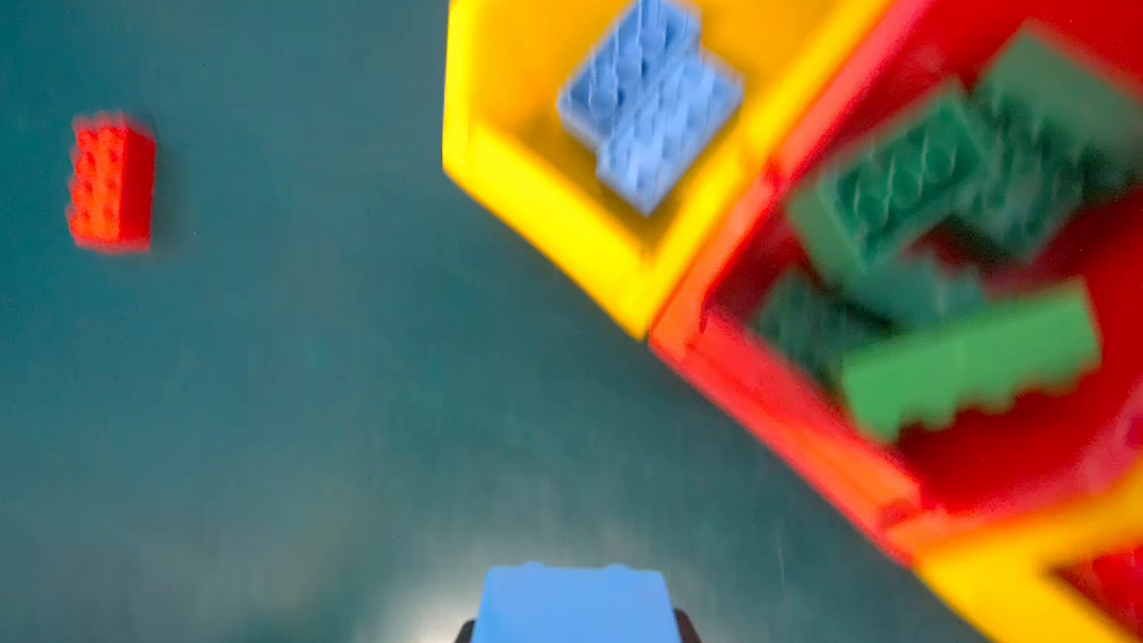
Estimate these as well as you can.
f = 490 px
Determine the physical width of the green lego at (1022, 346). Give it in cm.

3

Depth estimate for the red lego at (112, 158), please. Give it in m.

0.27

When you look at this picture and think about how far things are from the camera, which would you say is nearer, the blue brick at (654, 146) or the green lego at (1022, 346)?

green lego

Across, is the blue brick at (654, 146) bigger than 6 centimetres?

No.

